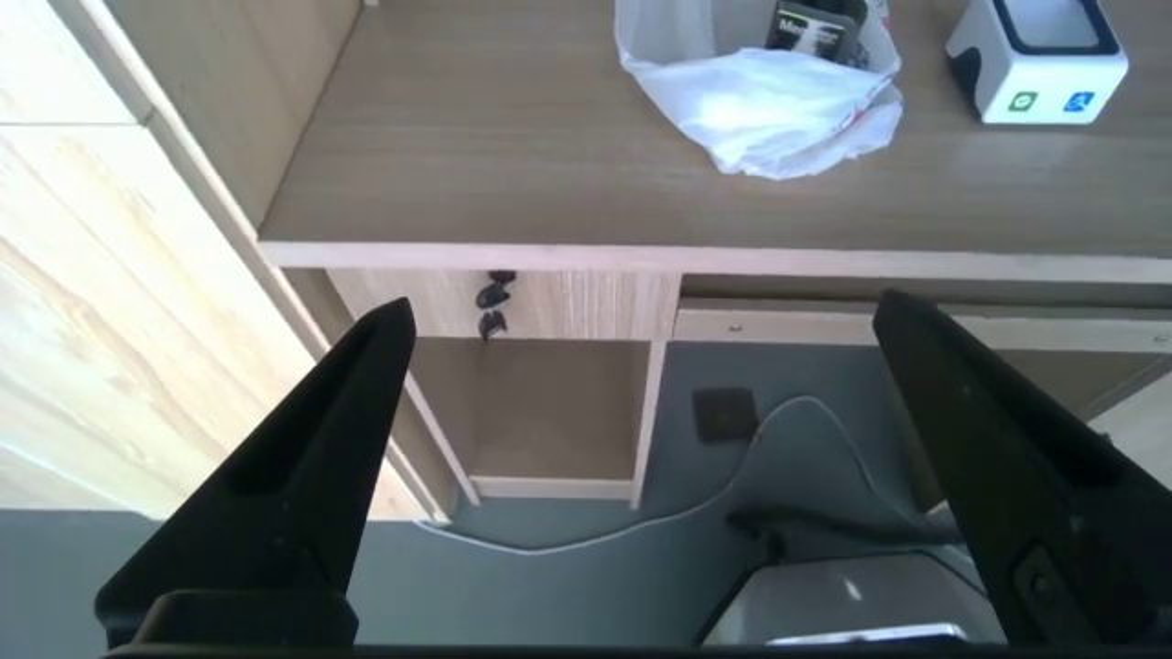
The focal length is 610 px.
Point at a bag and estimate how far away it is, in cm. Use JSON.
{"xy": [788, 112], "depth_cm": 43.0}
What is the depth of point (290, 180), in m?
0.46
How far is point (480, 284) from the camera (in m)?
0.49
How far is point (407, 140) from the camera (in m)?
0.49
